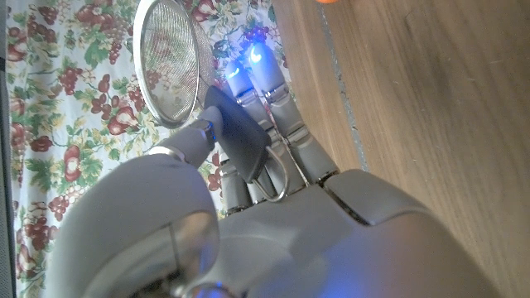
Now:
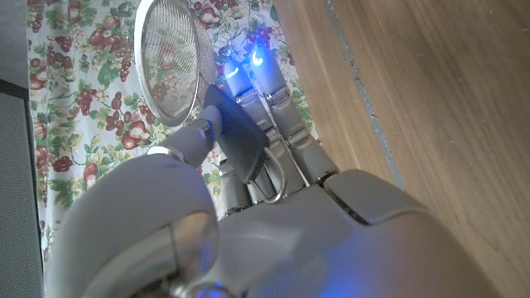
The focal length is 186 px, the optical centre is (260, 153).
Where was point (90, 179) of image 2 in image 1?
[71, 161]
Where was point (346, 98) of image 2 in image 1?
[332, 108]
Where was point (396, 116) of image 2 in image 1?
[373, 131]
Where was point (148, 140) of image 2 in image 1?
[136, 127]
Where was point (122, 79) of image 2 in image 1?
[112, 62]
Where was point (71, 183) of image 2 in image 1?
[50, 164]
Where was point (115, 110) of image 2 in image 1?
[102, 93]
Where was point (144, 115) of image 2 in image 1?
[133, 101]
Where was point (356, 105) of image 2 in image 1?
[340, 116]
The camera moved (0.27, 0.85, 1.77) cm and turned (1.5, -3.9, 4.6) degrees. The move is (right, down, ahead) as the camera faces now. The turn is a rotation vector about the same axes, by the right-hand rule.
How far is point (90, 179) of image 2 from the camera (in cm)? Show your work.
Match in image 1: (71, 161)
Lens distortion: small
Without the rotation = (71, 161) rotated by (-1.5, 3.9, -4.6) degrees = (96, 179)
Parallax in x = 96 - 90 = 6 px, too small to triangulate
Depth by eye ≈ 54.8 cm
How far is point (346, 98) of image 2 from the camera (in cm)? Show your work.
Match in image 1: (332, 108)
Lens distortion: small
Without the rotation = (332, 108) rotated by (-1.5, 3.9, -4.6) degrees = (343, 106)
Parallax in y = 106 - 98 = 8 px, too small to triangulate
Depth by eye ≈ 33.3 cm
